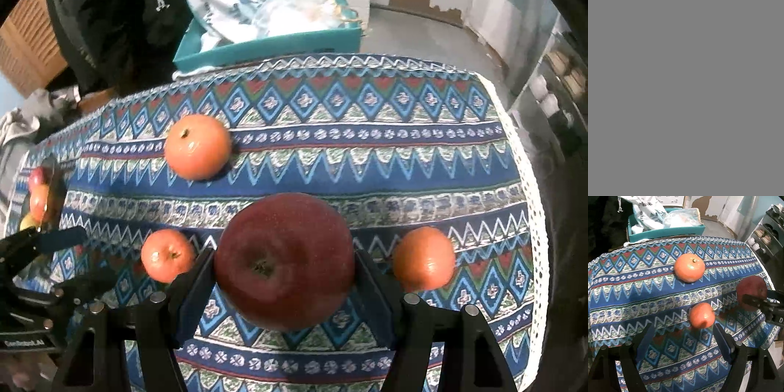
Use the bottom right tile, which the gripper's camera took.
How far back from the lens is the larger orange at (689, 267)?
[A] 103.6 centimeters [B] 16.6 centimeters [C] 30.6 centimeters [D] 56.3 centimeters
[B] 16.6 centimeters
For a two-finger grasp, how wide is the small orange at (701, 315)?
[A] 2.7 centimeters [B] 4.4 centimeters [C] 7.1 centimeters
[B] 4.4 centimeters
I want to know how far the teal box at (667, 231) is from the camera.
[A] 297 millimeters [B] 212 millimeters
[A] 297 millimeters
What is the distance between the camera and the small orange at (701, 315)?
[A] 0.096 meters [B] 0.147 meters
[B] 0.147 meters
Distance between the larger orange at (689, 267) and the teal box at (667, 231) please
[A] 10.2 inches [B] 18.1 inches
[A] 10.2 inches
